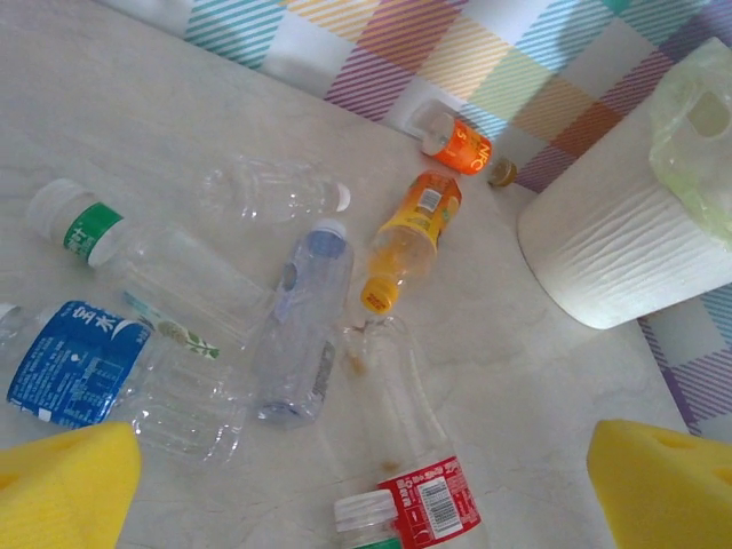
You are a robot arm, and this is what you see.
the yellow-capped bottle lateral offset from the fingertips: right by 4.4 centimeters
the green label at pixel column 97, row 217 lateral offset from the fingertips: left by 16.6 centimeters
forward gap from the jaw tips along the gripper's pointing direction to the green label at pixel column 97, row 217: 20.3 centimeters
